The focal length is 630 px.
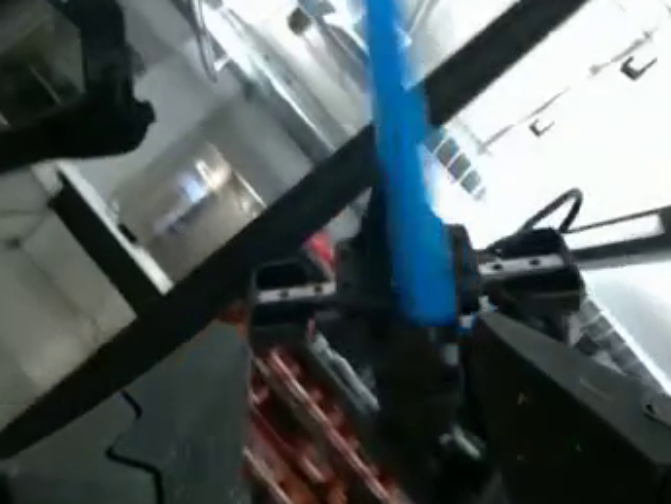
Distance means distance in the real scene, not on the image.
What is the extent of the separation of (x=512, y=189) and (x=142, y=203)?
9.104 ft

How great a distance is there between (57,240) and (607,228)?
3635 mm

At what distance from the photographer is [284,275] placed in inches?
15.07

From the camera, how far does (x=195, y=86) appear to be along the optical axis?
194.51 inches

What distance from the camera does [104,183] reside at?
4.79 metres

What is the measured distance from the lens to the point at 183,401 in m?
0.07

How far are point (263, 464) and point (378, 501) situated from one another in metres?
0.39

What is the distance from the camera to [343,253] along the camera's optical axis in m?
0.35

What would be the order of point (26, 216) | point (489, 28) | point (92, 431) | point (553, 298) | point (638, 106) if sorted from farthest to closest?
1. point (26, 216)
2. point (638, 106)
3. point (489, 28)
4. point (553, 298)
5. point (92, 431)

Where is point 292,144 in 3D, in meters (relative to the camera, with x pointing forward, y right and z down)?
(4.982, -0.349, -0.857)

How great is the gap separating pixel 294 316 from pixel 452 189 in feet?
10.62

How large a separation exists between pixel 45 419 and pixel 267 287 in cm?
21.4

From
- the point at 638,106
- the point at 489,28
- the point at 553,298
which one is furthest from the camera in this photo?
the point at 638,106

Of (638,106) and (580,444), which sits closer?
(580,444)

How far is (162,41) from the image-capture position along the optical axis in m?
4.87

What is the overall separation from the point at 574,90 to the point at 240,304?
2.78m

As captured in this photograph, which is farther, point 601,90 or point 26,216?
point 26,216

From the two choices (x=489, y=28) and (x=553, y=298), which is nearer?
(x=553, y=298)

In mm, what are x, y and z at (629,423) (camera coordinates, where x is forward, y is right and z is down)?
(69, 31, 18)

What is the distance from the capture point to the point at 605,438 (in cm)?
7.0

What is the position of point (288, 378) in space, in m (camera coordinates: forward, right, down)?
(2.166, -0.164, 0.431)

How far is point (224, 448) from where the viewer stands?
0.09 m

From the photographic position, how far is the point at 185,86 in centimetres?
492.4
